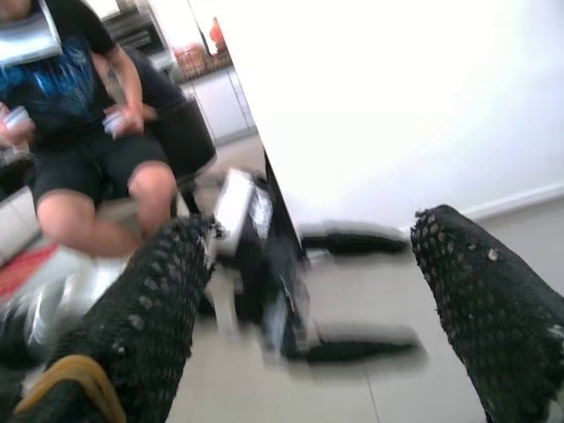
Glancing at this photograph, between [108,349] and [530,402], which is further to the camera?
[108,349]

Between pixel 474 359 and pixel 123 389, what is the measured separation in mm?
81

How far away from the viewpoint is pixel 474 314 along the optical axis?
74 millimetres

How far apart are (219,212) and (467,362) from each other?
0.474 ft

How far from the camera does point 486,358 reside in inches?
2.74

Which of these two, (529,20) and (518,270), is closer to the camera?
(518,270)

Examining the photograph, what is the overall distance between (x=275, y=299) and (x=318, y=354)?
0.117 feet

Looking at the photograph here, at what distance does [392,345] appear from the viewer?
0.180 meters

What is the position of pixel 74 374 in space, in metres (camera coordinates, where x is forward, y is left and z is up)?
(0.080, 0.047, -0.038)

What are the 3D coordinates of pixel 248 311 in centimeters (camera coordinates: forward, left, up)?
(18.8, 1.8, -5.6)

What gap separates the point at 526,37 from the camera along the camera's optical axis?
94.1 cm

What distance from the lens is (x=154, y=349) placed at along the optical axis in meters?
0.091

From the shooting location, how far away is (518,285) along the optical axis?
0.223 ft

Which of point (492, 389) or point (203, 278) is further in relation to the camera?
point (203, 278)

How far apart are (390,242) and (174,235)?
0.176 meters

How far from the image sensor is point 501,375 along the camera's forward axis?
66mm

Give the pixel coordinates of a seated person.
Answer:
(79, 132)

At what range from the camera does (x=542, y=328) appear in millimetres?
61
